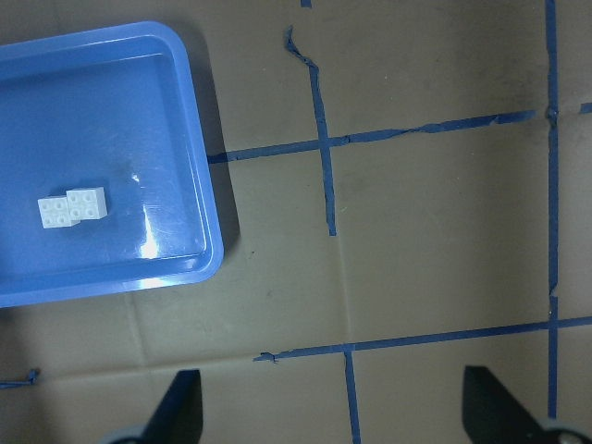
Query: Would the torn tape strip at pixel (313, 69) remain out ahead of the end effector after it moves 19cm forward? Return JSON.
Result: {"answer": true}
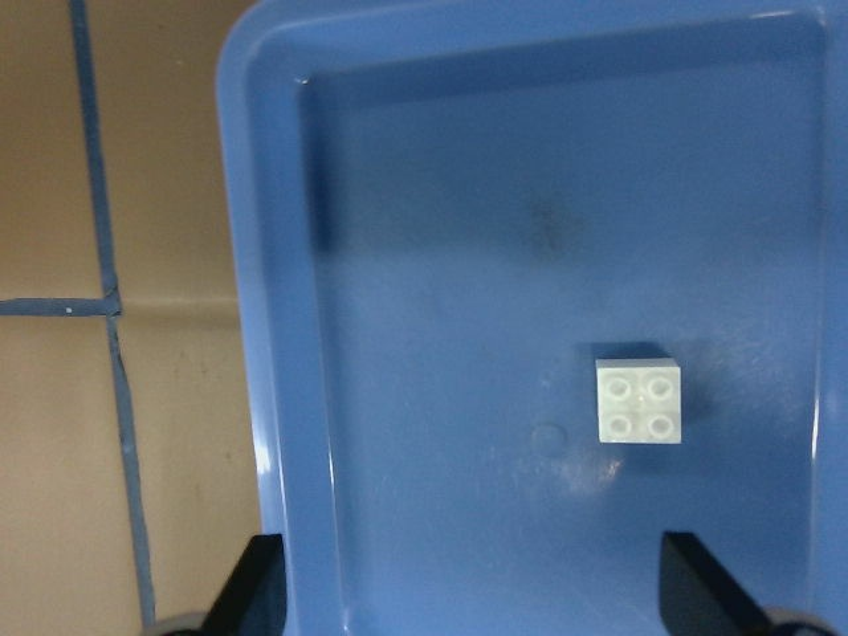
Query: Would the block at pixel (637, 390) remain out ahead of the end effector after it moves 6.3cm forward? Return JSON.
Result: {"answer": true}
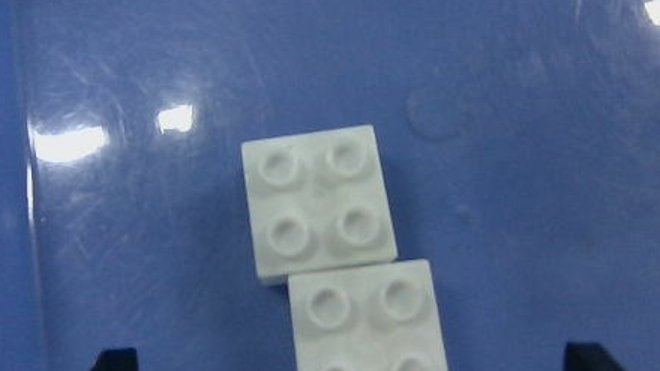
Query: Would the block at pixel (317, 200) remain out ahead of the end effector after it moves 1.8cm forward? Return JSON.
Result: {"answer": false}
